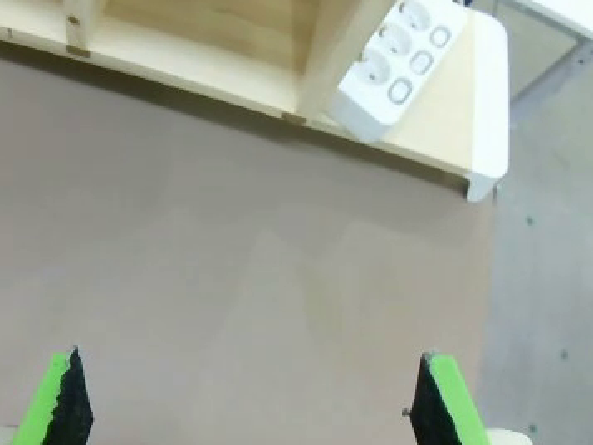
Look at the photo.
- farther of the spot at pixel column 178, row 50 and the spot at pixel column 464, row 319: The spot at pixel column 464, row 319
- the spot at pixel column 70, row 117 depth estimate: 50.8 cm
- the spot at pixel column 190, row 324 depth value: 48.9 cm
